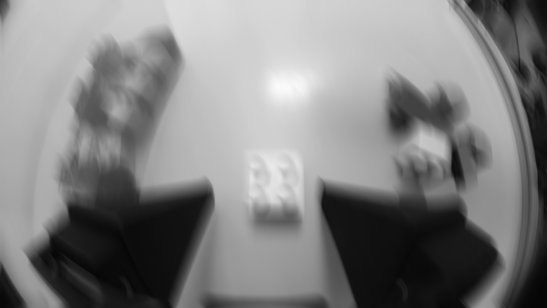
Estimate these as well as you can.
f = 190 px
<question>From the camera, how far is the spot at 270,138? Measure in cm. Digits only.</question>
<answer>13.6</answer>
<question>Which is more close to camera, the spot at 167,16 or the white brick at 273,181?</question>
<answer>white brick at 273,181</answer>
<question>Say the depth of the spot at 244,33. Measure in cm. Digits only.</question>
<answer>17.9</answer>
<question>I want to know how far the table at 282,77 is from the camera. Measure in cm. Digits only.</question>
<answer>15.4</answer>
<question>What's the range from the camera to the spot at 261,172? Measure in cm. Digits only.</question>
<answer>10.9</answer>
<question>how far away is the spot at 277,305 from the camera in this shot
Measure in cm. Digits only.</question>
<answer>9.5</answer>
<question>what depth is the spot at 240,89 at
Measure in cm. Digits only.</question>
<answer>15.4</answer>
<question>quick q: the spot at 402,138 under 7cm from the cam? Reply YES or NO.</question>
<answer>NO</answer>
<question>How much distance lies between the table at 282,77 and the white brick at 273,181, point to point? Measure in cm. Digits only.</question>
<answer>8.9</answer>
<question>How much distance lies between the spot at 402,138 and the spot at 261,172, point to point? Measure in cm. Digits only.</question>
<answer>10.4</answer>
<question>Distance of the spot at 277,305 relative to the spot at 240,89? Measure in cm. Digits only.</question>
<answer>16.6</answer>
